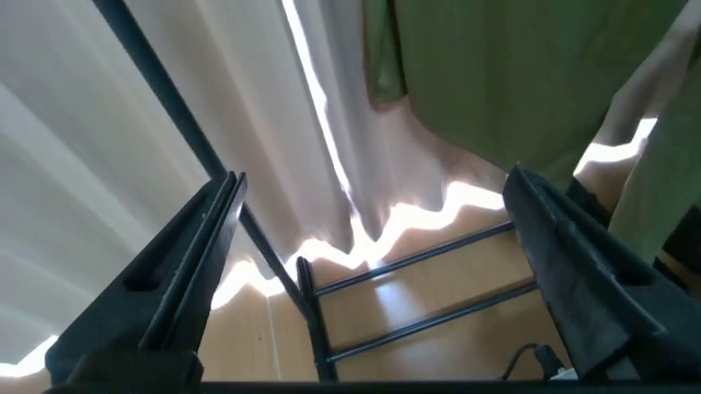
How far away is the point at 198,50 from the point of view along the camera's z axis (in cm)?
51.4

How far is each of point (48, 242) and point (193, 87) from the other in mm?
433

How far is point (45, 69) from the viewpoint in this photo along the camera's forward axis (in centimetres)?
46.3

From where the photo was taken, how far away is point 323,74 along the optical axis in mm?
538

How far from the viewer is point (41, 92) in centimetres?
47.6

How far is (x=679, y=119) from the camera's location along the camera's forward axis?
297 mm

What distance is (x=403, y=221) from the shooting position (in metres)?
0.94

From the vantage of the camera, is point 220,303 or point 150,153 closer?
point 150,153

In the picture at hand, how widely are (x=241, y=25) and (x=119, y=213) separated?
42.6cm

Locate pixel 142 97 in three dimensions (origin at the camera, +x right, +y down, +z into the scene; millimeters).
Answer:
(-310, -150, 540)

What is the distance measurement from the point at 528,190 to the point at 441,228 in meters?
0.82

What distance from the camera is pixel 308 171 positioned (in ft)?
2.31

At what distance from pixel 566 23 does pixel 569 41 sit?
1.6 cm

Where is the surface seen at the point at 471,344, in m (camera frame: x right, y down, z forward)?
(0.262, 0.309, 0.740)

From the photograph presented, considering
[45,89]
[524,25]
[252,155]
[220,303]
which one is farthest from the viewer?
[220,303]

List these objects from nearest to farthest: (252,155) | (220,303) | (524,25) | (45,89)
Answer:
(524,25), (45,89), (252,155), (220,303)

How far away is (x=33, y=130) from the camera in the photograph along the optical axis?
1.651 ft

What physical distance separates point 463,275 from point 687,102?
0.61m

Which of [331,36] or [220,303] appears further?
[220,303]

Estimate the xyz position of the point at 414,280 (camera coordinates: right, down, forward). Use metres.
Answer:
(0.162, 0.201, 0.850)

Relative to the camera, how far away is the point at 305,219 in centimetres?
85.2

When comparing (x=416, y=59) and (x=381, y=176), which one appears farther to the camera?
(x=381, y=176)

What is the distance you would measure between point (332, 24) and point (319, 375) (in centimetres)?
66.4
